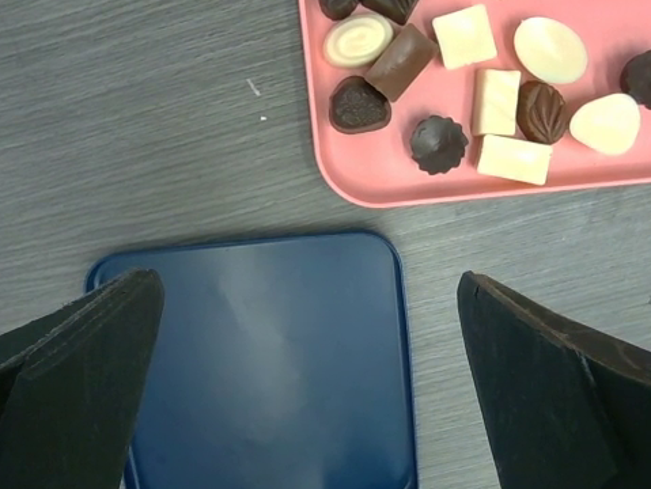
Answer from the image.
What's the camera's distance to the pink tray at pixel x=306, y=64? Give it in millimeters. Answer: Around 274 millimeters.
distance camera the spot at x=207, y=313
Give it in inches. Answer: It's roughly 13 inches from the lens.
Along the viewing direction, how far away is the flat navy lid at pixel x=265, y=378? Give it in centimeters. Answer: Approximately 33 centimeters.
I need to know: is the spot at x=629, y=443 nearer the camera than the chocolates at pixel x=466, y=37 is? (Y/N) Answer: Y
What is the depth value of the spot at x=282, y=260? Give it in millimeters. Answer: About 312 millimeters.
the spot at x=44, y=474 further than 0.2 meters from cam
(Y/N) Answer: N
